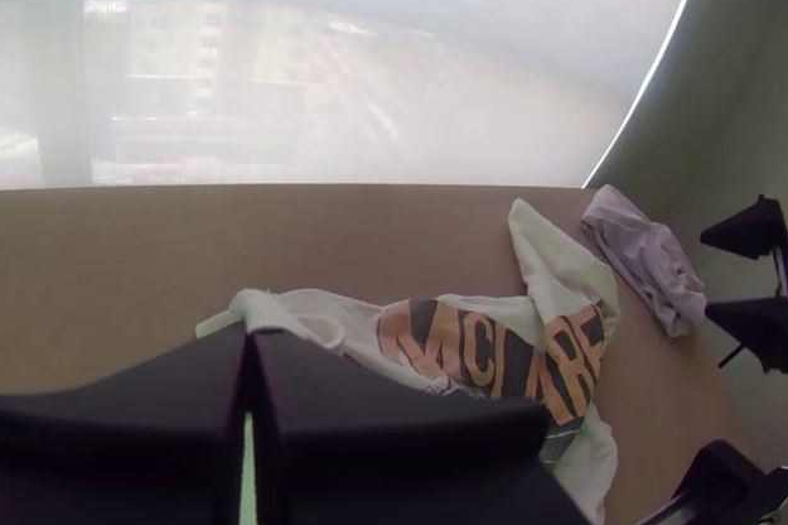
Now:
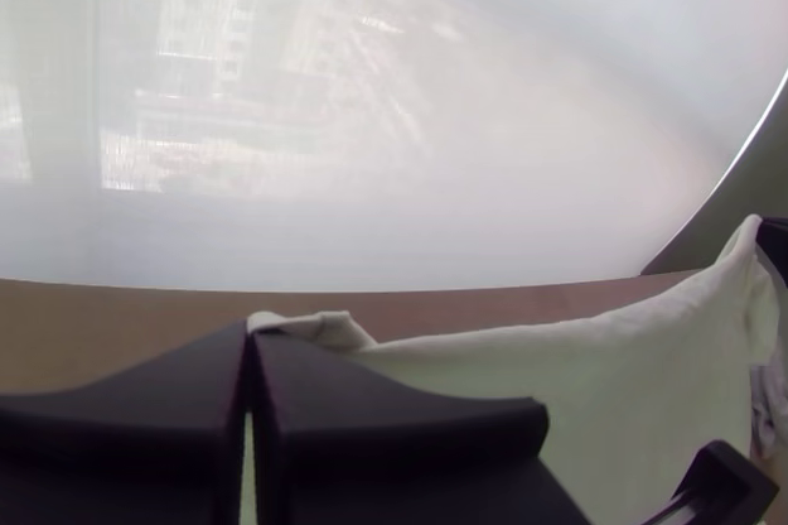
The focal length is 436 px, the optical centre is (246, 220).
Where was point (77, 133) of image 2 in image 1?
[77, 128]
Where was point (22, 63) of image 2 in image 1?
[41, 87]
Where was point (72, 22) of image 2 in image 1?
[71, 60]
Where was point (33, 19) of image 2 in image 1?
[48, 60]
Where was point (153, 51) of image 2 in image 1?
[120, 74]
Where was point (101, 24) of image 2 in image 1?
[88, 60]
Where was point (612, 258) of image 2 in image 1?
hidden
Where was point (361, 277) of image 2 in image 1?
hidden
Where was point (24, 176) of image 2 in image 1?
[43, 160]
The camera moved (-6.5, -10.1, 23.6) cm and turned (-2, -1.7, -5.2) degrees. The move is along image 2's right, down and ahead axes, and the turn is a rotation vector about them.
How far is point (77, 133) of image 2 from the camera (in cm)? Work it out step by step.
Match in image 1: (77, 128)
Lens distortion: too large to triangulate
Depth by eye ≈ 39.6 cm
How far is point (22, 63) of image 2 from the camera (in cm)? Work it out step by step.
Match in image 1: (41, 87)
Lens distortion: too large to triangulate
Depth by eye ≈ 32.8 cm
